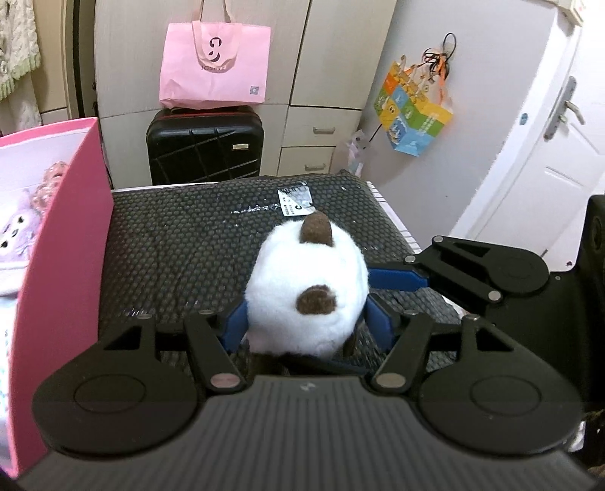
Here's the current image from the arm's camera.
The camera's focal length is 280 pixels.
What distance separates the spot at (x=72, y=275) from the camera? Use centimeters. Reply in plain English.
Depth: 14.2 cm.
Give the 3D distance separating the spot at (x=72, y=275) and the spot at (x=432, y=270). Use centimeters. Reply in plain English.
23.5 cm or so.
Compare the depth of the spot at (x=432, y=270) and the spot at (x=313, y=281). Which is farther? Reply in plain English.
Looks like the spot at (x=432, y=270).
